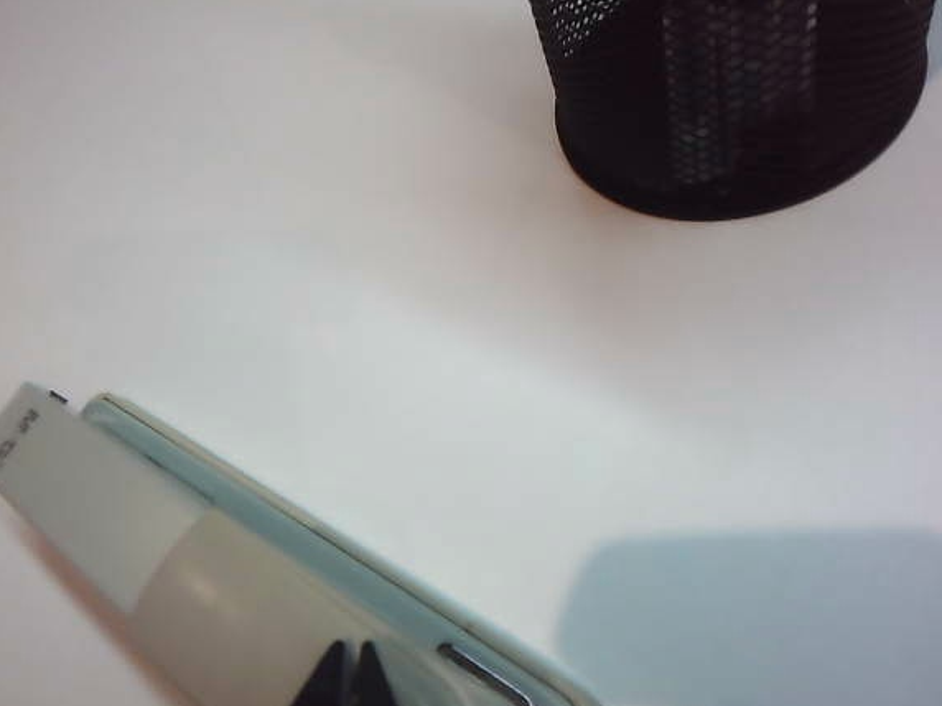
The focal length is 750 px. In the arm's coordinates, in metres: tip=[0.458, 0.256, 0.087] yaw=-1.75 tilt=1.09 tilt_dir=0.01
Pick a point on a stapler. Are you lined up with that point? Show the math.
Stapler: pixel (267, 598)
Spot straight below the gripper: (393, 677)
Gap right in the image ≈ -0.020 m
Gap up in the image ≈ 0.012 m
Image right, in the arm's axes = (cos(yaw), sin(yaw)) = (cos(-1.75), sin(-1.75)) = (-0.178, -0.984)
Image up, in the arm's axes = (-sin(yaw), cos(yaw)) = (0.984, -0.178)
Move = gap right * image right + gap up * image up = -0.020 * (-0.178, -0.984) + 0.012 * (0.984, -0.178) = (0.015, 0.018) m
Target = tip + move = (0.458, 0.256) + (0.015, 0.018) = (0.473, 0.274) m
Distance to move = sqrt(0.015^2 + 0.018^2) = 0.023 m
Lined up (within 0.02 m)? 0.023 >= 0.02, so no
